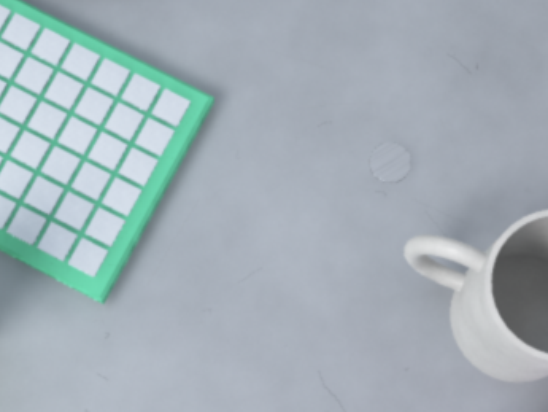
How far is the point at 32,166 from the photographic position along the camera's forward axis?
702 mm

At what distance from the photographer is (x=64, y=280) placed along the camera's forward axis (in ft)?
2.272

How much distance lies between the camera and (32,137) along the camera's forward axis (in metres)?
0.706

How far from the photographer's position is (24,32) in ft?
2.359
